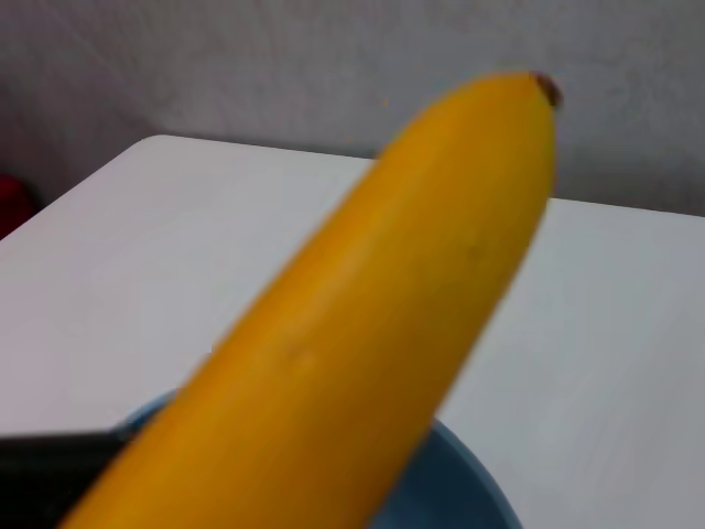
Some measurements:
> The spot at pixel x=303, y=173 or the spot at pixel x=637, y=289, which one's closer? Format: JSON
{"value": "spot at pixel x=637, y=289"}
> Is the spot at pixel x=530, y=268 farther from the camera than the spot at pixel x=46, y=160, or is it the other way around? Format: JSON
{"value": "spot at pixel x=46, y=160"}
> depth from camera for the spot at pixel x=609, y=66
[millimeters] Roughly is fine. Format: JSON
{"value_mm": 476}
> Find the depth of the spot at pixel x=595, y=395. [millimeters] Roughly is fine. Format: JSON
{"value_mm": 383}
> Tell me the distance between the camera and the spot at pixel x=138, y=201. [millimeters] Roughly is fine. Format: JSON
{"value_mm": 703}
